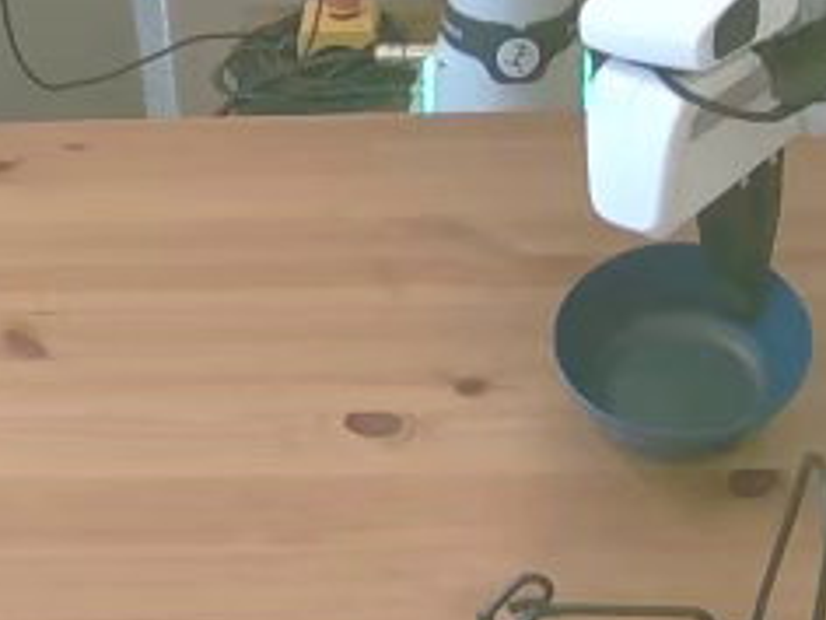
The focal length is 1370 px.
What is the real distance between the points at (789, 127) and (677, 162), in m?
0.100
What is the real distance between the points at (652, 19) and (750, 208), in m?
0.142
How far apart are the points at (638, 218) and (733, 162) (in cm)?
6.5
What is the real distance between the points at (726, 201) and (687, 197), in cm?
6.3
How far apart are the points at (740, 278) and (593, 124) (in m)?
0.147
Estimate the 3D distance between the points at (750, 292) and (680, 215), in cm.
10.9
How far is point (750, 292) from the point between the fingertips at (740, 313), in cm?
2.6
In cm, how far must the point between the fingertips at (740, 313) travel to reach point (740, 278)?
3.4
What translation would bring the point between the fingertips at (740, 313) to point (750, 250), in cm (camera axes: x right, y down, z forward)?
-0.6, -3.4, -3.5
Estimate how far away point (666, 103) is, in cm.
57.5
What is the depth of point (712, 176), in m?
0.620
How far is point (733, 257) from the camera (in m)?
0.684
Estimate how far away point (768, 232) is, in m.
0.690
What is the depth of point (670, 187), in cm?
59.0
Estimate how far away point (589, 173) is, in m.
0.611
